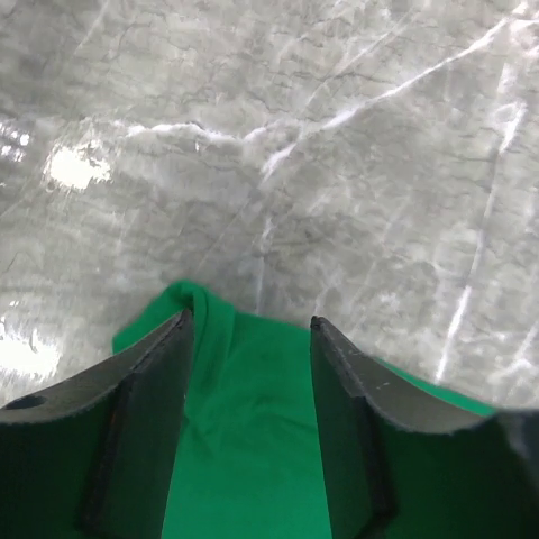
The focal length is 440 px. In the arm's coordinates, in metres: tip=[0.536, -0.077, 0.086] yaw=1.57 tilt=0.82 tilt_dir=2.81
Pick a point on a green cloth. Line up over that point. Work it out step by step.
Green cloth: pixel (248, 480)
Going straight down, the gripper lands at: (212, 294)
Error right in the image ≈ 0.018 m
Error up in the image ≈ -0.097 m
Image right, in the arm's axes = (cos(yaw), sin(yaw)) = (cos(1.57), sin(1.57)) = (0.001, 1.000)
Image up, in the arm's axes = (-sin(yaw), cos(yaw)) = (-1.000, 0.001)
Move = error right × image right + error up × image up = 0.018 × (0.001, 1.000) + (-0.097) × (-1.000, 0.001) = (0.097, 0.018) m
Goal = tip + move = (0.536, -0.077) + (0.097, 0.018) = (0.633, -0.059) m
Length of the move = √(0.097² + 0.018²) = 0.099 m
Lined up to begin with (within 0.02 m)? 0.099 ≥ 0.02, so no
